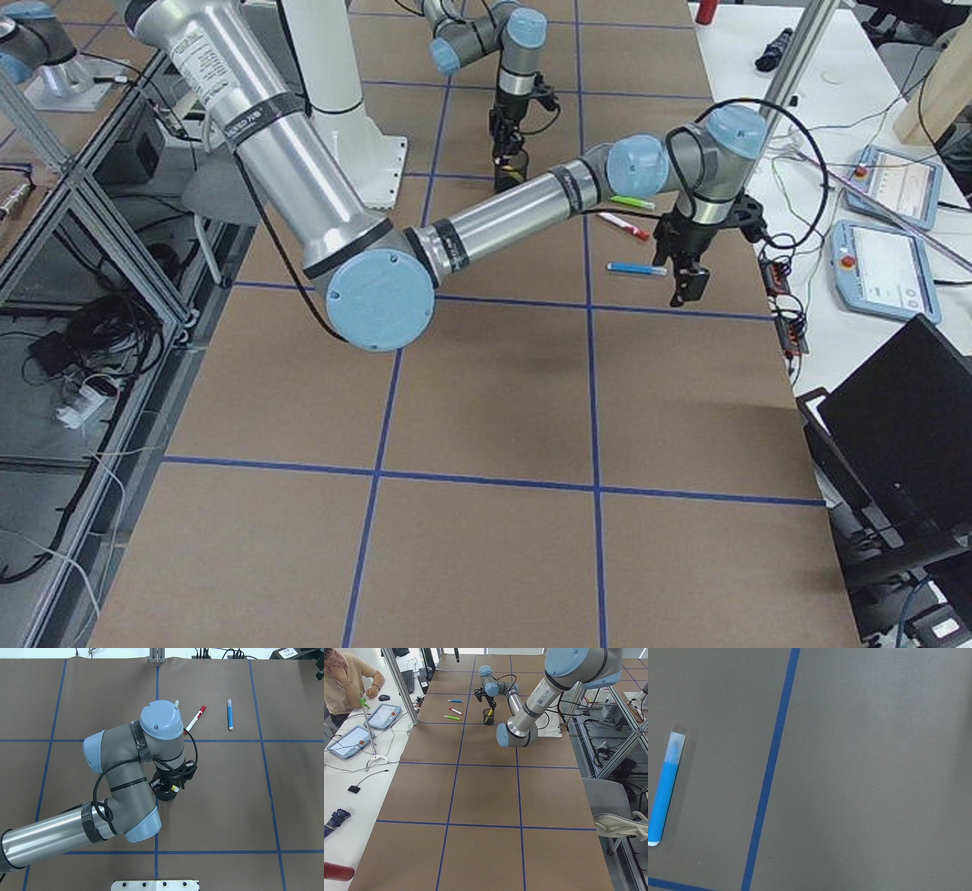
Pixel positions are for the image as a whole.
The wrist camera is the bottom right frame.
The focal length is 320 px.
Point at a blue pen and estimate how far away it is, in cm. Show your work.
Location: (664, 792)
Edges: (651, 846), (678, 733)
Apparent size = √((678 - 651)² + (846 - 733)²) = 116 px
Physical size ≈ 13.2 cm
Depth = focal length · physical size / apparent size = 320 · 13.2 / 116 = 36.4 cm
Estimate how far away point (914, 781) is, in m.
0.38
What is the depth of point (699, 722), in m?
0.37
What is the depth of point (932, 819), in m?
0.39
